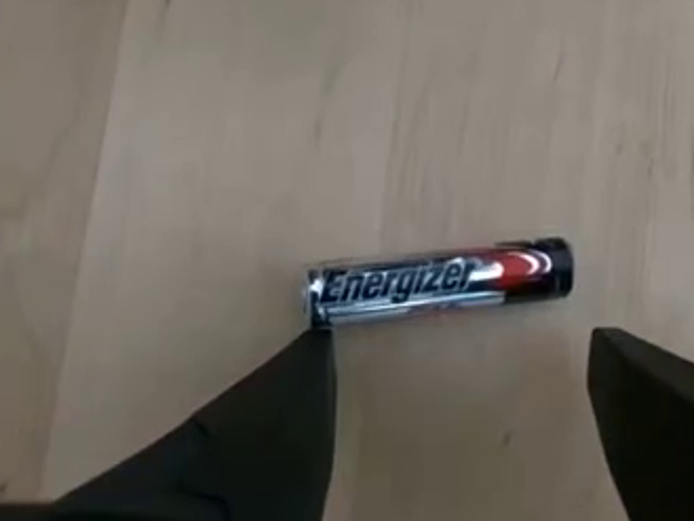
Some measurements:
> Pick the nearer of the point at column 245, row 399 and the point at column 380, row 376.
the point at column 245, row 399
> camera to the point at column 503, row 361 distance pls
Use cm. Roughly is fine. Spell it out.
eleven centimetres
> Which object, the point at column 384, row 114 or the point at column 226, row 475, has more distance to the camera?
the point at column 384, row 114
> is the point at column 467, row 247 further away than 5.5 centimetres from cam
yes
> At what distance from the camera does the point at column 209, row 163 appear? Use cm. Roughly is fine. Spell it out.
eleven centimetres
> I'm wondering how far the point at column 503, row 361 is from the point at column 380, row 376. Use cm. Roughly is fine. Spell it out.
two centimetres
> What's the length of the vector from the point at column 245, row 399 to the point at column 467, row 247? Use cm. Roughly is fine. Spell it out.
five centimetres
